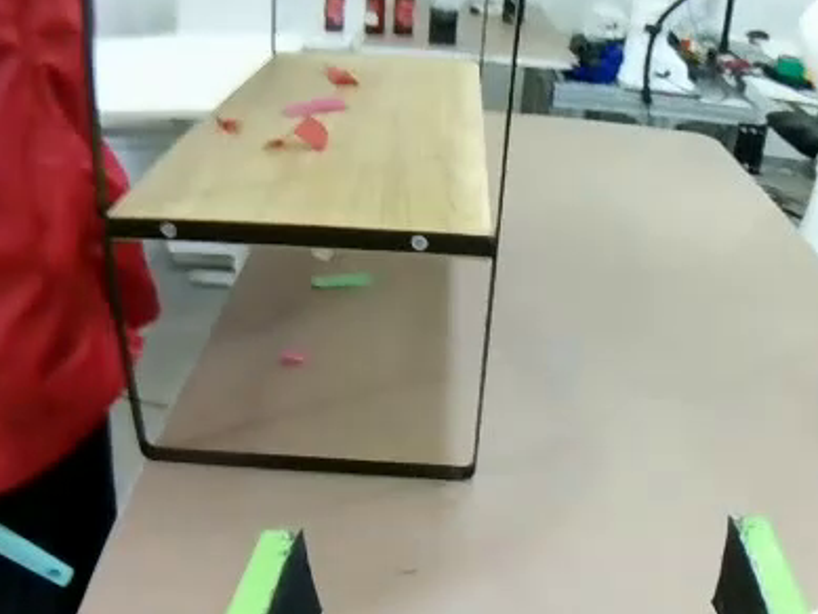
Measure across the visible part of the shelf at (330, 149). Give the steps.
Real span ≈ 19.8 cm
Edges: (177, 142), (488, 157)
Apparent span = √((488 - 177)² + (157 - 142)²) = 311 px
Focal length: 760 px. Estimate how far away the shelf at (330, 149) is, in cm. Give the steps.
Distance from the camera = focal length × real span / apparent span = 760 × 19.8 / 311 = 48.4 cm
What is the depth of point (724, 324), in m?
0.65
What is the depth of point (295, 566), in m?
0.13
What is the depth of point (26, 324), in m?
0.52
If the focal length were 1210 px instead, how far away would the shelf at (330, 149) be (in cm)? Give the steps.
Distance from the camera = focal length × real span / apparent span = 1210 × 19.8 / 311 = 77.0 cm
